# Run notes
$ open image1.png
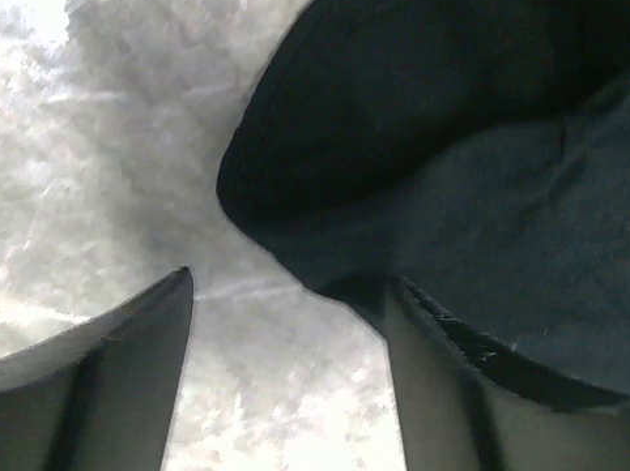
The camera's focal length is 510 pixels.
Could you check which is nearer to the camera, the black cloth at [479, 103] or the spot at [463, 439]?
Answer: The spot at [463, 439] is in front.
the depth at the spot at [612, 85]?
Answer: Maybe 5.2 inches.
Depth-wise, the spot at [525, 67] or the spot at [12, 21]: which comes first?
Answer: That's the spot at [12, 21].
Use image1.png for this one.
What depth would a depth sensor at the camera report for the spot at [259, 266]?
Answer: That's 6.3 inches.
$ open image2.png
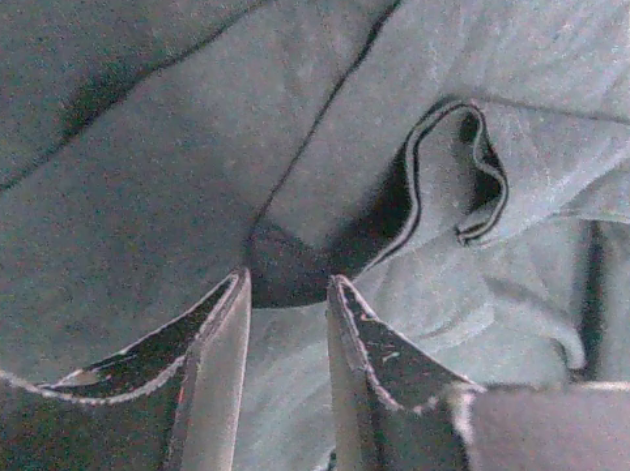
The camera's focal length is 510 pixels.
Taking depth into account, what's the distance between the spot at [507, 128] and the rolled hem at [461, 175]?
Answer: roughly 0.8 inches
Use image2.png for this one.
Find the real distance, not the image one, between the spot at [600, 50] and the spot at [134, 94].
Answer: Estimated: 6.3 inches.
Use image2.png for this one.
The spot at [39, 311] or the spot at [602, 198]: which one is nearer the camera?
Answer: the spot at [39, 311]
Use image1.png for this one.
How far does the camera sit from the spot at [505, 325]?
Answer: That's 6.9 inches.
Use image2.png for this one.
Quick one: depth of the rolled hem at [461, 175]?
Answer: 6.4 inches or so.
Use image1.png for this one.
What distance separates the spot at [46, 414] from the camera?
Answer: About 2.6 inches.
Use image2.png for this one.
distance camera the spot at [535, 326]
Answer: About 10.6 inches.
